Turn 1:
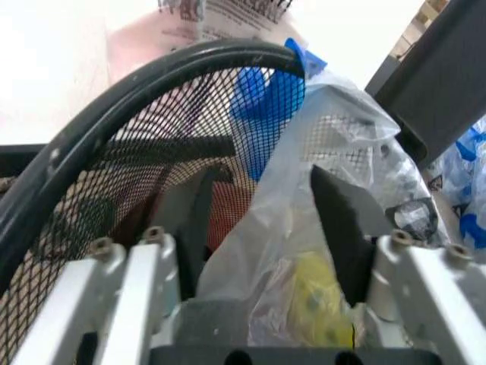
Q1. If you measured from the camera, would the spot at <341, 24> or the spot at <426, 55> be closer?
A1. the spot at <341, 24>

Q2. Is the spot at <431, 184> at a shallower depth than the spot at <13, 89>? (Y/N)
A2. N

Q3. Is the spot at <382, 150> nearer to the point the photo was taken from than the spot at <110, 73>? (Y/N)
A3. Y

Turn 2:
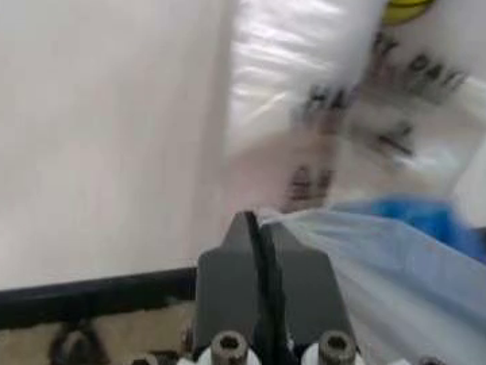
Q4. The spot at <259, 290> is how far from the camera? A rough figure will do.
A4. 4 inches

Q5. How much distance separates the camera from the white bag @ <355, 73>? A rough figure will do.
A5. 13 inches

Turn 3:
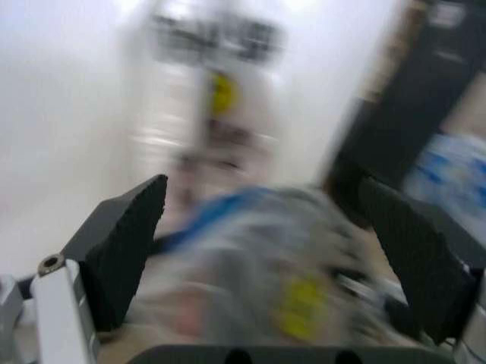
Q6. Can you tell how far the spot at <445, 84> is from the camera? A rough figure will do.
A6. 26 inches

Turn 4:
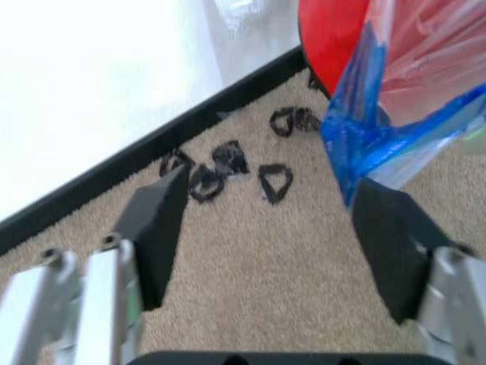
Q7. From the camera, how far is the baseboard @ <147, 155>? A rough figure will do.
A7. 19 inches

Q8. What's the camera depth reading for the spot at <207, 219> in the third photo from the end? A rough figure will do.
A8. 20 inches

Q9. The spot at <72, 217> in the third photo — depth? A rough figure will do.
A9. 18 inches

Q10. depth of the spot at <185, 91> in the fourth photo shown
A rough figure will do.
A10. 18 inches

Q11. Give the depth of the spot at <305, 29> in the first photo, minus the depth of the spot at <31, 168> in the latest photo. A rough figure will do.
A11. -2 inches

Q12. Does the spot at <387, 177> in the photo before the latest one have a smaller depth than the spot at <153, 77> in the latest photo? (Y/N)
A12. N

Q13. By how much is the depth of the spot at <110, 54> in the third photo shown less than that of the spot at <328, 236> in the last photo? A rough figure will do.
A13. 2 inches

